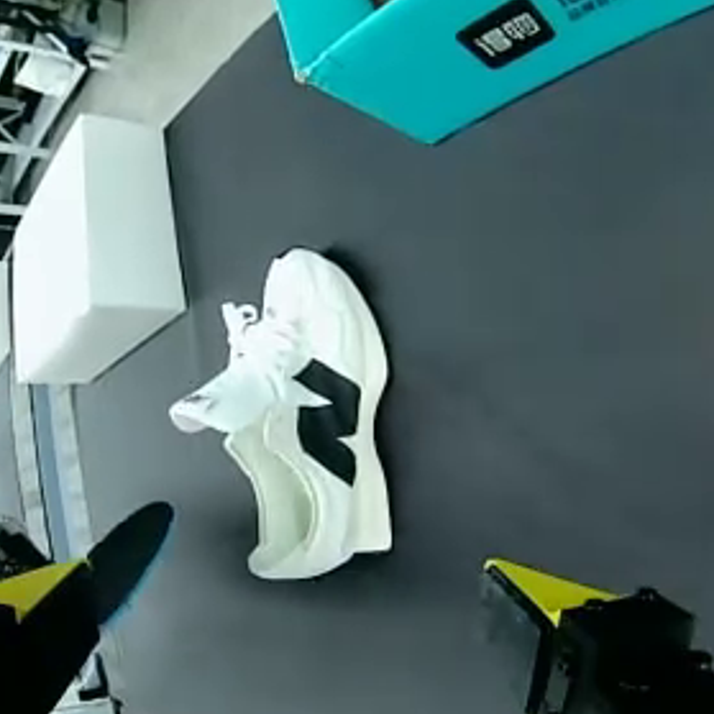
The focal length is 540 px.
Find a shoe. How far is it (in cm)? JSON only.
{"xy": [293, 397], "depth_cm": 43.0}
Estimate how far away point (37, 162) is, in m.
3.927
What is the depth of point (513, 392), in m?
0.376
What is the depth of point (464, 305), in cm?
40.6
